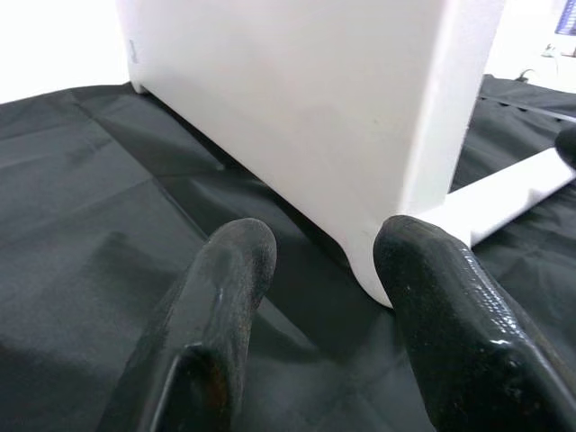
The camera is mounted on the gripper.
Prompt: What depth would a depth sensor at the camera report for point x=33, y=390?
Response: about 16.2 cm

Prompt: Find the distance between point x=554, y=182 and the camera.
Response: about 28.6 cm

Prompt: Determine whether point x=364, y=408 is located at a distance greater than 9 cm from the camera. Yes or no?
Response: yes

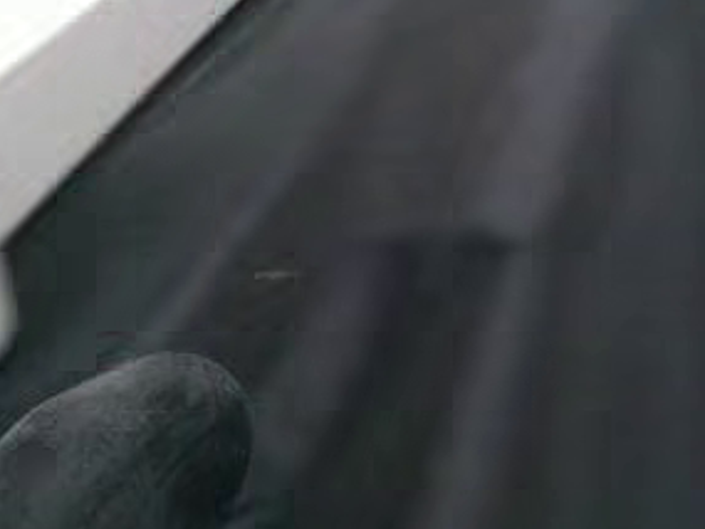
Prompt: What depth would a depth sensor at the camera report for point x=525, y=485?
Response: about 14.7 cm

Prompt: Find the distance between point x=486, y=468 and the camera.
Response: about 15.1 cm

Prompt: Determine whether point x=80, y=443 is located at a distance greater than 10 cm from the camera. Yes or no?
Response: no

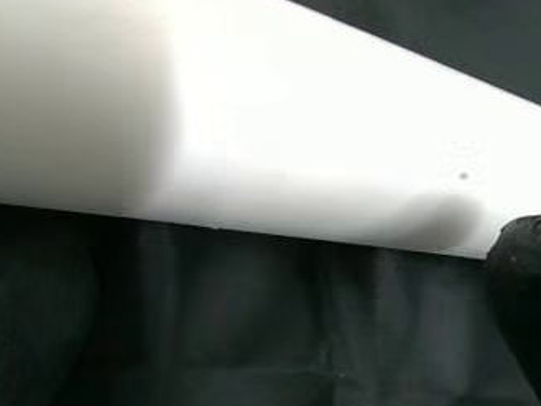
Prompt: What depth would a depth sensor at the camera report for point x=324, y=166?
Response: about 9.2 cm

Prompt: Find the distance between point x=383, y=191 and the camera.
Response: about 10.1 cm

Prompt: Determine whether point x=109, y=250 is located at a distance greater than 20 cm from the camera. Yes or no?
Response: no

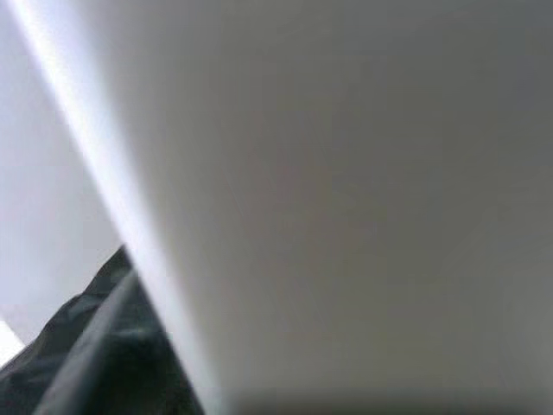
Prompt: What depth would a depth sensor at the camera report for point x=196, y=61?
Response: about 5.1 cm

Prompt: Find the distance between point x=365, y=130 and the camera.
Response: about 5.0 cm

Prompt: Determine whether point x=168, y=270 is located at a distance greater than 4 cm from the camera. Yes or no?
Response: yes

